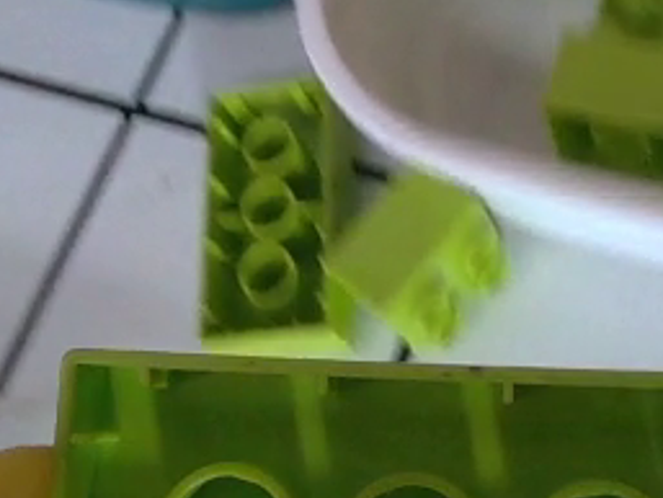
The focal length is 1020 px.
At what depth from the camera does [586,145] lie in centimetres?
22.4

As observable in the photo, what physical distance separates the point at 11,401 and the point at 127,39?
0.345ft

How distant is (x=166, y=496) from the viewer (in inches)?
3.37

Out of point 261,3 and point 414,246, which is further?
point 261,3

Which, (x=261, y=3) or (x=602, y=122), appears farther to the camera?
(x=261, y=3)

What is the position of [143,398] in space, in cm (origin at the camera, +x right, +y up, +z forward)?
(-1.5, -1.2, 8.7)

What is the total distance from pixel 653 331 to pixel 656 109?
50 millimetres

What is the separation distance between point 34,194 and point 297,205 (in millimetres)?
92

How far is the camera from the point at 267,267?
0.24 m

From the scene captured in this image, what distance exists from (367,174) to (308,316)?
0.04 metres

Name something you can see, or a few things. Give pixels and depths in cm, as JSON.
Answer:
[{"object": "lime green lego", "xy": [419, 486], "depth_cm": 8.2}]

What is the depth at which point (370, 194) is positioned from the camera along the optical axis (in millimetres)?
245

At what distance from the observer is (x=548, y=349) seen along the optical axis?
0.23 meters

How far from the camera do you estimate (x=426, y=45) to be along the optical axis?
9.85 inches

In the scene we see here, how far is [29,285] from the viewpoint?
0.28 m

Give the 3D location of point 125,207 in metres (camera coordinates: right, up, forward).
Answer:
(-0.055, 0.012, 0.278)

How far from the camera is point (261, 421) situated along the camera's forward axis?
0.281 feet
